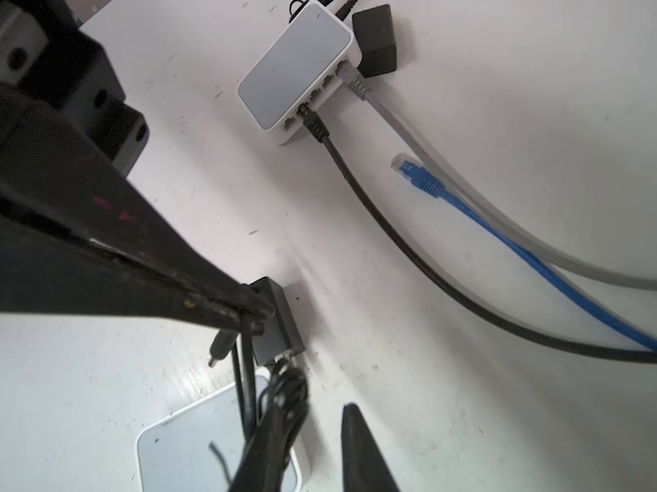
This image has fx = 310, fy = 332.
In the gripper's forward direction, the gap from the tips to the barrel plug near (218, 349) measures 4 centimeters.
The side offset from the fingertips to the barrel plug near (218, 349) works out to 4 centimeters left.
